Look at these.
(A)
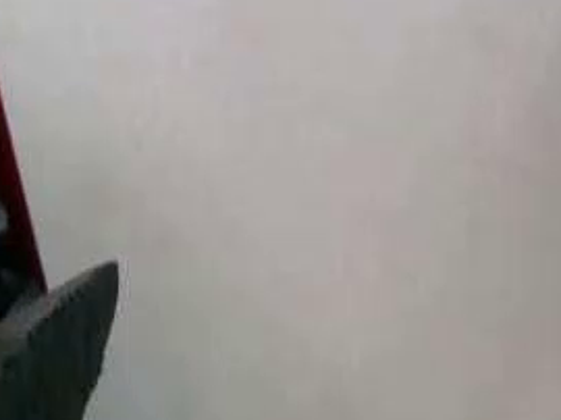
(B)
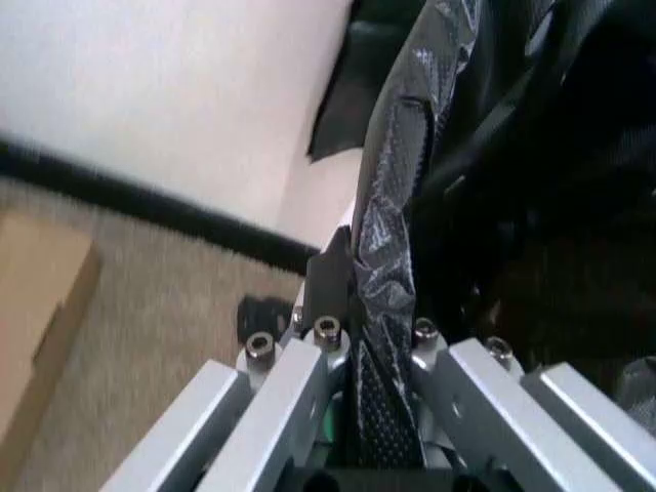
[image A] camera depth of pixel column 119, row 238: 0.54 m
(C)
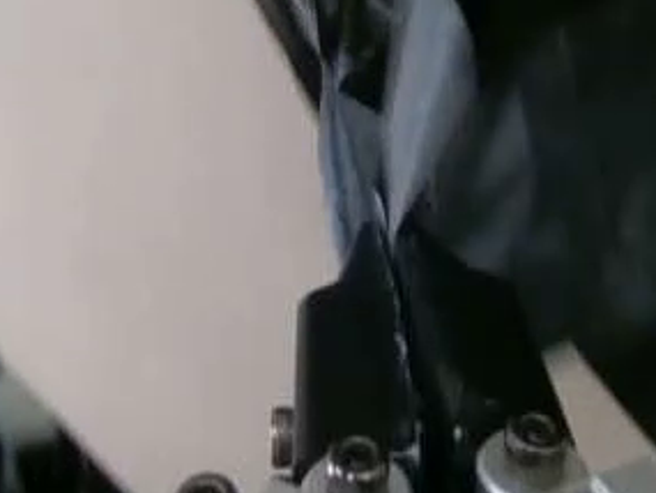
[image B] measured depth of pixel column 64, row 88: 0.36 m
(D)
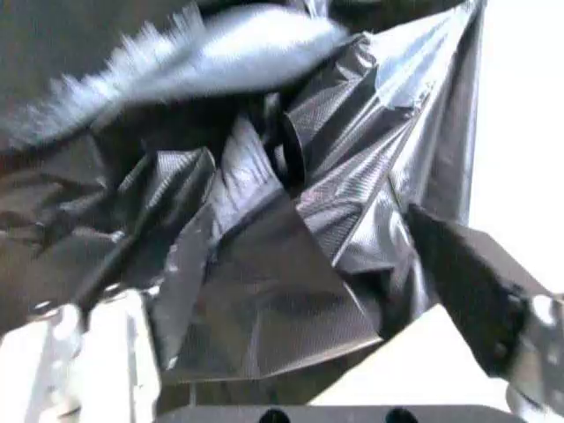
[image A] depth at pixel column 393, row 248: 0.49 m
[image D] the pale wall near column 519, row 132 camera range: 0.23 m
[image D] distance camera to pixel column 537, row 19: 0.23 m
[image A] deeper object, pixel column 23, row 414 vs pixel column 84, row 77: pixel column 84, row 77
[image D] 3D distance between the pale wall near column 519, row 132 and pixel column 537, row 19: 0.07 m
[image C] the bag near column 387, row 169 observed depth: 0.14 m
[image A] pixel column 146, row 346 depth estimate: 0.56 m
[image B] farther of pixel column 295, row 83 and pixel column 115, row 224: pixel column 115, row 224
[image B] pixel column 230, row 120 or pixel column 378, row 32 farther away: pixel column 230, row 120
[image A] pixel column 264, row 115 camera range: 0.48 m
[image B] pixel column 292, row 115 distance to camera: 0.39 m
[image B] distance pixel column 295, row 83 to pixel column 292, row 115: 0.03 m
